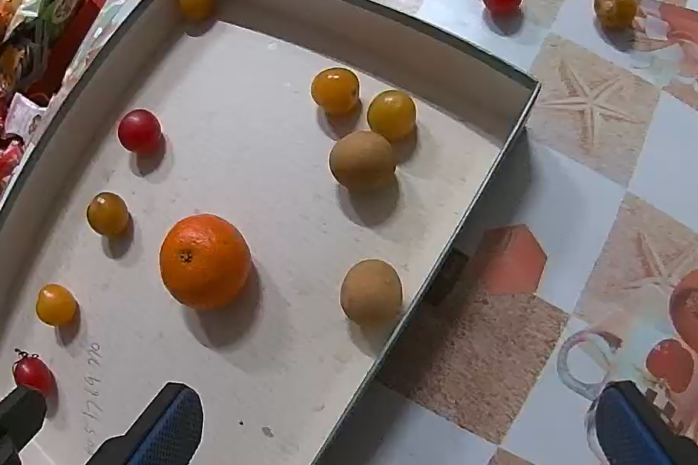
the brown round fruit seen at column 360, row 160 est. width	2.7 centimetres
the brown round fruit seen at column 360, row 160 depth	18.4 centimetres
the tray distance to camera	19.3 centimetres
